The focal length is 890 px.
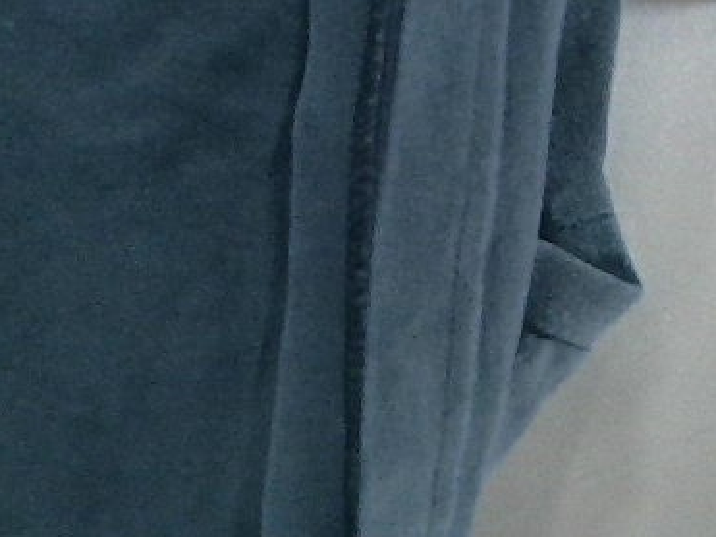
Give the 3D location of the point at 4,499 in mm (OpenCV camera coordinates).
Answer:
(-62, 41, 160)

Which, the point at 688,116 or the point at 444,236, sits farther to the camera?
the point at 688,116

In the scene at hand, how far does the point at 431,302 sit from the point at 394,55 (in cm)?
4.6

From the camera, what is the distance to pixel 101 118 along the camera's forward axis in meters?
0.163

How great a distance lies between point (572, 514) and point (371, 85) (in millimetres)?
96

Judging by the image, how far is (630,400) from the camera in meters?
0.186

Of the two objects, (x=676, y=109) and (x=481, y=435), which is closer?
(x=481, y=435)

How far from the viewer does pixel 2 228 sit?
160 millimetres

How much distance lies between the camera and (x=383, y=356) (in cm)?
16.1

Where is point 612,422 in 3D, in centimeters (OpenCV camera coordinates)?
(5.3, 3.2, 18.6)

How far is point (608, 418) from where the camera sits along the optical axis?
185 millimetres

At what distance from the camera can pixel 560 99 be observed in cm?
17.8

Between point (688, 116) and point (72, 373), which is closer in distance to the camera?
point (72, 373)

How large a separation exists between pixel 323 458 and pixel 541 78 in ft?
0.273

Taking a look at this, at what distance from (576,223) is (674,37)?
0.163ft

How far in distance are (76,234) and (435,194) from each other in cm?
6.5

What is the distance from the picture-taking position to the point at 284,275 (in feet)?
0.551

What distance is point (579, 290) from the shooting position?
169mm

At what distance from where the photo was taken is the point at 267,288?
16.8cm

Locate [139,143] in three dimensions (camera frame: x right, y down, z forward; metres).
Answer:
(-0.040, -0.023, 0.164)

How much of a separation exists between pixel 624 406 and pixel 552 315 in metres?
0.032
